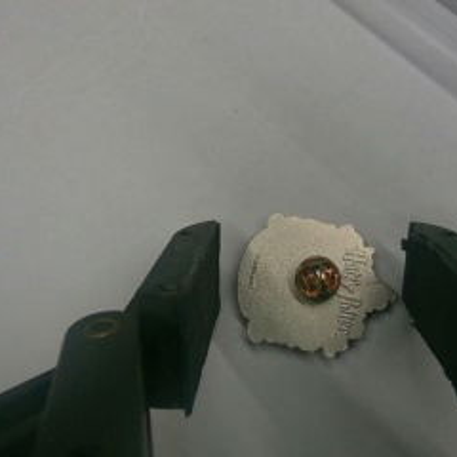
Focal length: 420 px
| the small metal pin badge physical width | 4.1 cm |
